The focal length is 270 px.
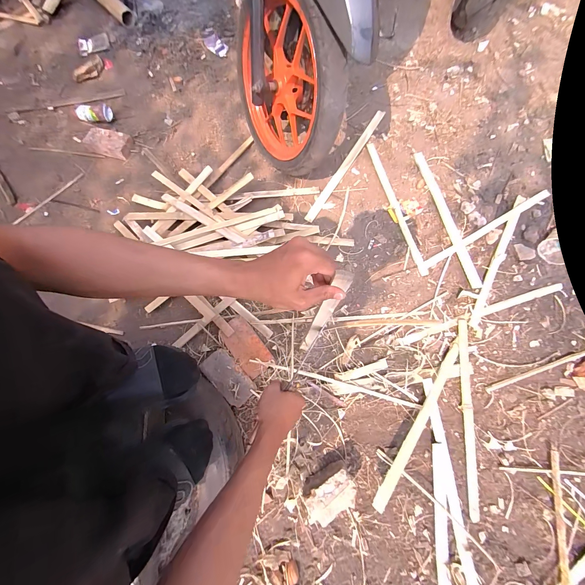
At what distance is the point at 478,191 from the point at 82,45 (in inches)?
67.10

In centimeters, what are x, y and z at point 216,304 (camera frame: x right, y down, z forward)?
(-23.5, 3.8, 82.3)

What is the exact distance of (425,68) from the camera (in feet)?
3.648

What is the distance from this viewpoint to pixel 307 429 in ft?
2.422

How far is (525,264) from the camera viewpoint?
0.870 metres

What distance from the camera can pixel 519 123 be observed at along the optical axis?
104.5cm

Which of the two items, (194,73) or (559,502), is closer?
(559,502)

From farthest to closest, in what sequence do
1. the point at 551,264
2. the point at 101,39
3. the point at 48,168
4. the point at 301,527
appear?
1. the point at 101,39
2. the point at 48,168
3. the point at 551,264
4. the point at 301,527

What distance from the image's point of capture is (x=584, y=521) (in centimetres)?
67.4

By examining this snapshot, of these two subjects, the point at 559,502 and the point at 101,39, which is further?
the point at 101,39

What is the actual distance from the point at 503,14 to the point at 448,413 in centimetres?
179.2

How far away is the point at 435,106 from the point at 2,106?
174.7 centimetres

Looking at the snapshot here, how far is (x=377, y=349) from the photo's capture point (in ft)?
2.595

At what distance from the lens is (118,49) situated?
1131 millimetres

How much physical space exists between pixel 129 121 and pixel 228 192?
56.4 cm

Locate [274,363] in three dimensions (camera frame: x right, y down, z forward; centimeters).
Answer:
(-5.1, 20.2, 75.1)

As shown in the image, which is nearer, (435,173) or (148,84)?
(435,173)

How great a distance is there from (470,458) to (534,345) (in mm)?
391

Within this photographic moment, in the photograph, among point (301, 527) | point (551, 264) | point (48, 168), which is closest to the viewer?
point (301, 527)

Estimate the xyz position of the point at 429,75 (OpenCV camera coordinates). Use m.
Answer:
(0.570, -0.902, 1.099)

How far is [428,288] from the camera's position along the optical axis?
83.9 cm

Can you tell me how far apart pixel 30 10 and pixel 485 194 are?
6.737 ft

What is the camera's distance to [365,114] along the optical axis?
1038mm
